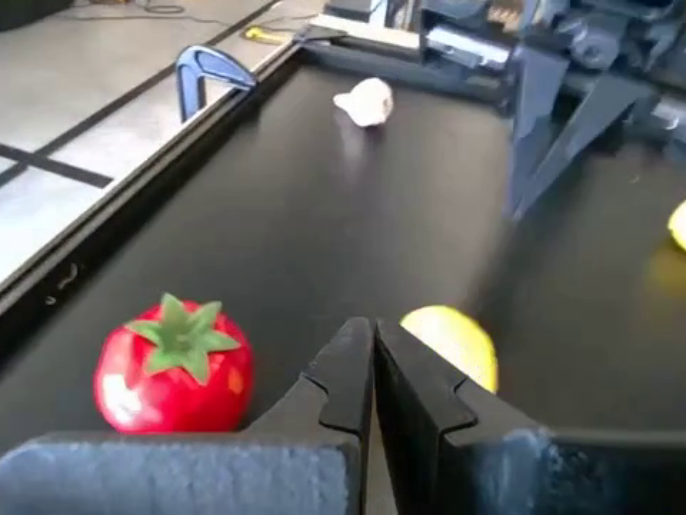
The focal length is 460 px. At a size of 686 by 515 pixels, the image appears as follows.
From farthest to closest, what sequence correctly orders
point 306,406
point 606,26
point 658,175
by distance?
point 658,175 → point 606,26 → point 306,406

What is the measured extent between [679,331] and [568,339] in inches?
3.31

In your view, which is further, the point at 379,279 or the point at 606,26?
the point at 379,279

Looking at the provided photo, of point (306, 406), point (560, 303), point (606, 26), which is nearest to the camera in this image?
point (306, 406)

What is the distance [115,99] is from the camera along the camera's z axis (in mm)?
2215

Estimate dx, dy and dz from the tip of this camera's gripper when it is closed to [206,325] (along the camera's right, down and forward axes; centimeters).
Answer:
(-7.1, 1.1, 10.3)

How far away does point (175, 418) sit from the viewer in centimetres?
19.5

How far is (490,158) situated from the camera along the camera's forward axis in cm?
45.6

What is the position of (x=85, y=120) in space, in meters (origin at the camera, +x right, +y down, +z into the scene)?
(-1.163, -0.615, 2.051)

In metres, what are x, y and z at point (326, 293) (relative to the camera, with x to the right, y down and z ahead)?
(-0.011, 0.024, 0.310)

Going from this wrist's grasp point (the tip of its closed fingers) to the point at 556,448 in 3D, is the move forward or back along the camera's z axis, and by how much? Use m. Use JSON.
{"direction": "back", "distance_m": 0.073}

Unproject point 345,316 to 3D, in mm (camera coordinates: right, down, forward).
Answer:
(1, 38, 297)

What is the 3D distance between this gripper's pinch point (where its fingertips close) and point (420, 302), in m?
0.208

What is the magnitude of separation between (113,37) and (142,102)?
2.848ft

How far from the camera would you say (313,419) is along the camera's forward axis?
60 mm

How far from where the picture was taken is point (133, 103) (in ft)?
7.210

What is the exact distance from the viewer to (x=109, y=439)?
34 millimetres

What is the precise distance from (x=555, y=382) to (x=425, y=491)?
24.1 cm

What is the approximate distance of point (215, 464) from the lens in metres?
0.034

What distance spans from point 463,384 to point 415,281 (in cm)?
25.6

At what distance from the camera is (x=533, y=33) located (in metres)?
0.238

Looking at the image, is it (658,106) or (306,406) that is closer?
(306,406)

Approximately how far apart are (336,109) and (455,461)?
48.0 centimetres

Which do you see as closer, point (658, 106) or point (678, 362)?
point (658, 106)

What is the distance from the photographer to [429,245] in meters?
0.354

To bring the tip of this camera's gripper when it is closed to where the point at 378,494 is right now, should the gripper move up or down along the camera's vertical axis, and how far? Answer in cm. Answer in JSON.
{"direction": "down", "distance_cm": 9.4}

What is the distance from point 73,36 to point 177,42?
0.608 meters
